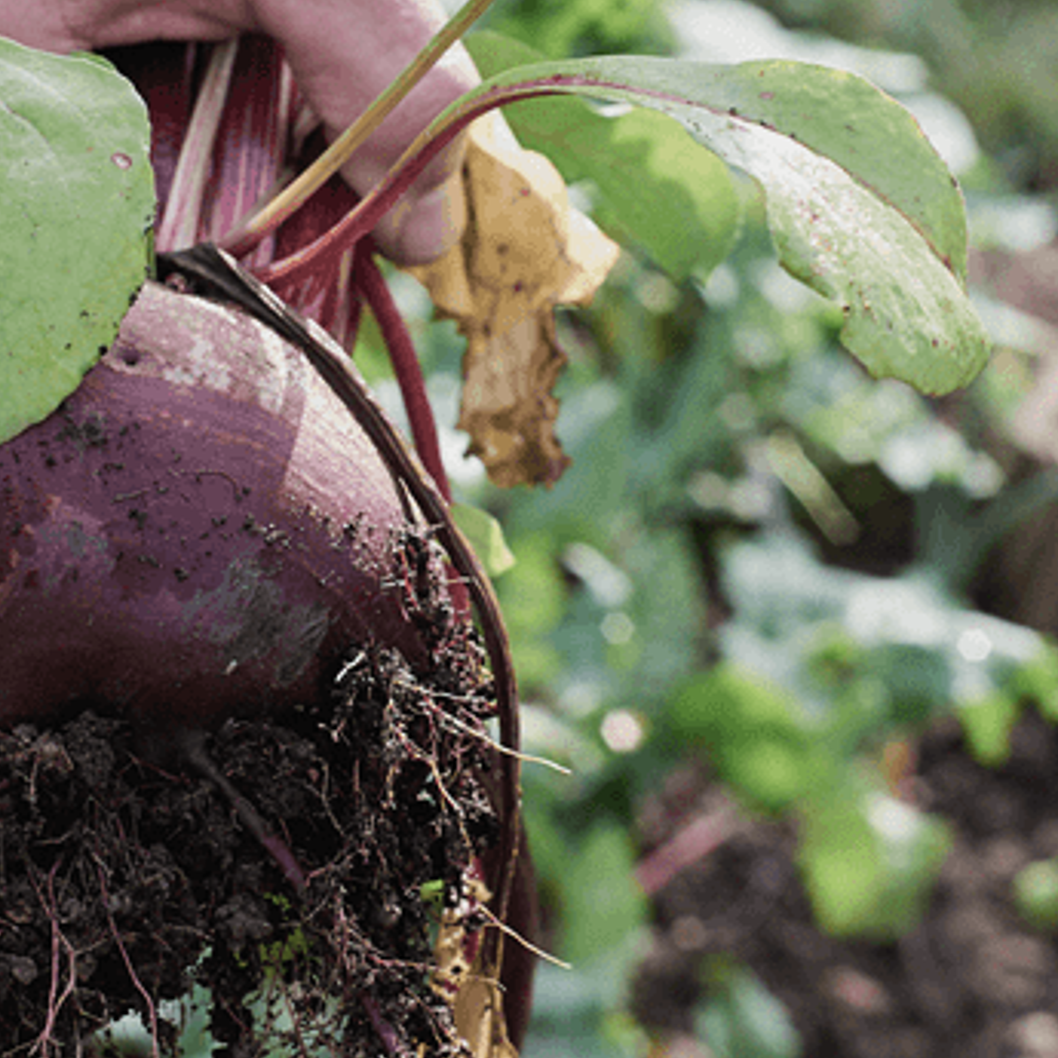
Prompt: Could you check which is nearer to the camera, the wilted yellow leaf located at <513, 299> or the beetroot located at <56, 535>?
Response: the beetroot

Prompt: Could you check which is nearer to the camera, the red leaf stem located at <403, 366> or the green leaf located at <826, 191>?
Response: the green leaf

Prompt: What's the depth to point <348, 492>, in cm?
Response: 37.9 cm

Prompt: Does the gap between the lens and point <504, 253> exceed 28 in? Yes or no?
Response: no

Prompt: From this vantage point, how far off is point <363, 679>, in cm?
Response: 37.3 cm

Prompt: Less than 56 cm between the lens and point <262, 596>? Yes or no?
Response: yes

